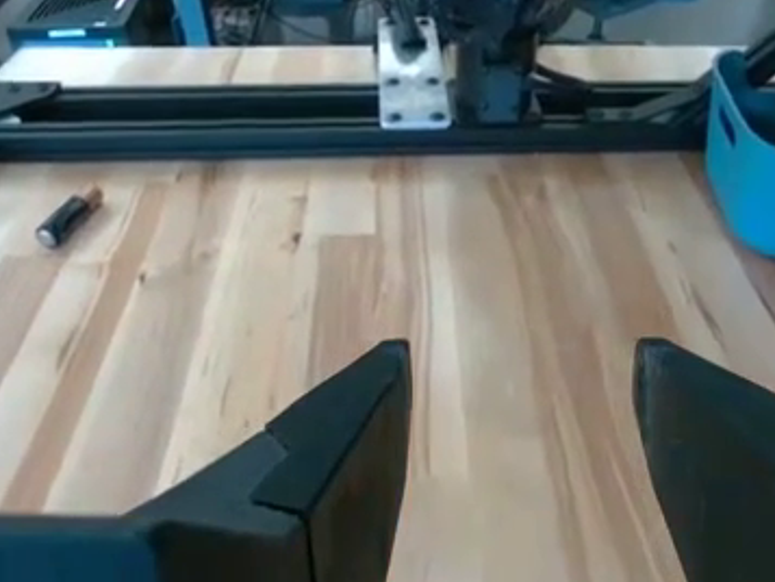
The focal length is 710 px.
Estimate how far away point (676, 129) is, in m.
0.511
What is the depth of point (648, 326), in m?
0.381
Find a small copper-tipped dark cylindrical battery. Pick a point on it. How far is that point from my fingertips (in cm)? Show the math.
Where the fingertips would meet: pixel (534, 374), depth ≈ 11.0 cm
Small copper-tipped dark cylindrical battery: pixel (66, 220), depth ≈ 41.8 cm
Ahead = object depth - fingertip depth = 41.8 - 11.0 = 30.8 cm
Right of the fingertips ≈ -25.1 cm
Down from the fingertips ≈ -3.8 cm
Total distance = √(ahead² + right² + down²) = √(30.8² + (-25.1)² + (-3.8)²) = 39.9 cm
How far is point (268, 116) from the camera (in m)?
0.529
